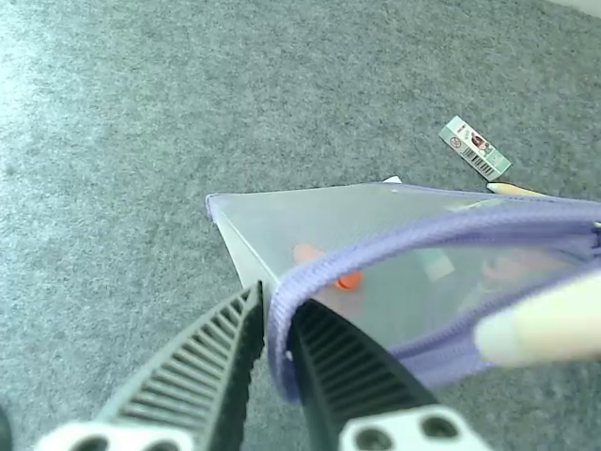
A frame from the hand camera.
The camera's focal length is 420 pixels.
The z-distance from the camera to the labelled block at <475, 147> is 35 cm.
